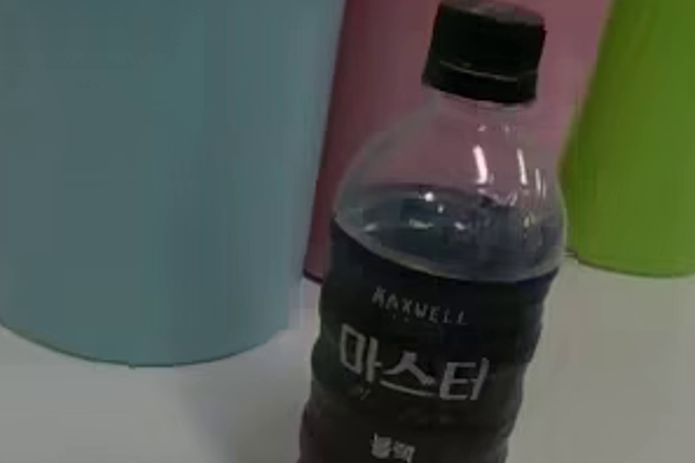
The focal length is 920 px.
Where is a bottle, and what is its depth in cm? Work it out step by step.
Location: (443, 260)
Edges: (326, 278), (541, 311)
Size in pixels = sqrt((541 - 326)^2 + (311 - 278)^2) = 218 px
Actual size ≈ 6.3 cm
Distance = focal length * actual size / size in pixels = 920 * 6.3 / 218 = 26.6 cm
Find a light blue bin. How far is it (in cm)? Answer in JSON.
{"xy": [155, 19], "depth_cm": 32.9}
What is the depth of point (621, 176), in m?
0.55
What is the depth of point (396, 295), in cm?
25.1
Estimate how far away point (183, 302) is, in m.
0.39
